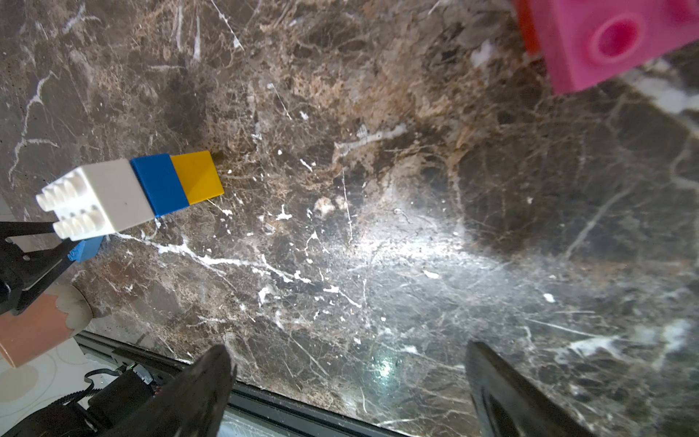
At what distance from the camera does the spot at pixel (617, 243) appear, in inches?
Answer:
4.2 inches
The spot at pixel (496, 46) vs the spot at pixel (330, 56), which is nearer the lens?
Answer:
the spot at pixel (496, 46)
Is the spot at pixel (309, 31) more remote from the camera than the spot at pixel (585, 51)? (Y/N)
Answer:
Y
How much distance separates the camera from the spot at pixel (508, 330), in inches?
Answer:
5.5 inches
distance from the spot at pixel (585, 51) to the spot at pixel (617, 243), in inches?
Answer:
3.4 inches
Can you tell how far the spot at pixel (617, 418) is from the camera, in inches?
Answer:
5.1 inches
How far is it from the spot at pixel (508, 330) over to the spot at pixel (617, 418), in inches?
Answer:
2.6 inches
